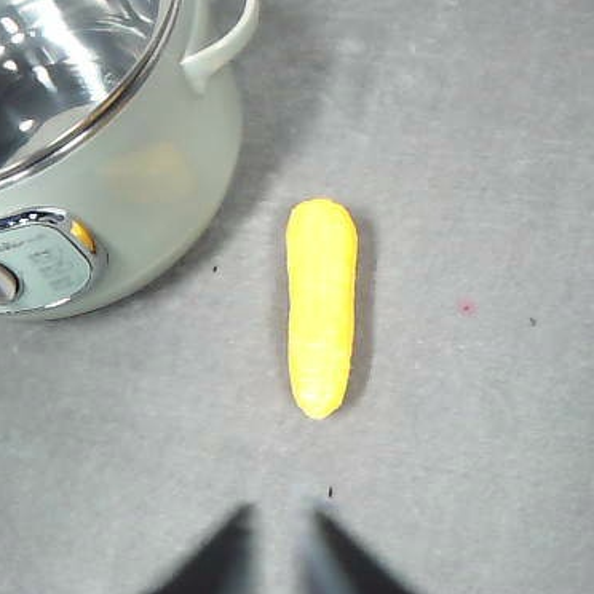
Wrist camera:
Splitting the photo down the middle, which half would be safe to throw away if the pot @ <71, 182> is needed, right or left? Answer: right
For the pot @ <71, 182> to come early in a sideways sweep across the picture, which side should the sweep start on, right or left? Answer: left
